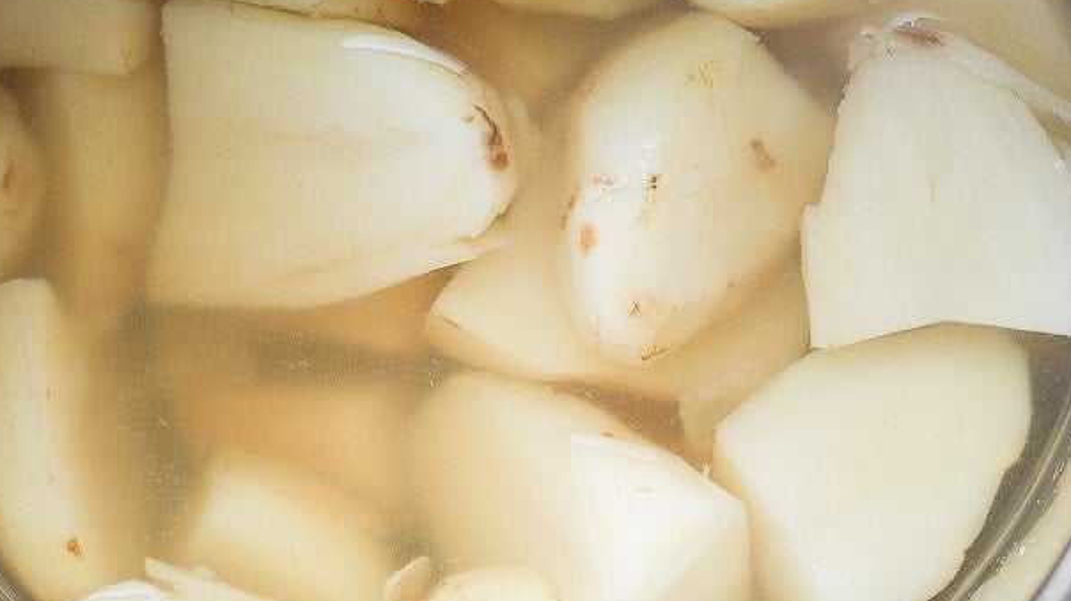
Seen from the camera, the cut potato located at x=561, y=348 lies at a depth of 0.53 m.
The photo places the spot at pixel x=885, y=408 at a depth of 0.51 m.
In this image, the depth of the peeled potato chunk located at x=587, y=534 is roughly 0.52 m.
The distance between the camera and the spot at pixel x=609, y=178 comes out to 0.52 m.
Measured from the camera, the spot at pixel x=394, y=238 is 0.52 m away.
The z-distance from the camera to the spot at pixel x=734, y=247 is 0.52 m.
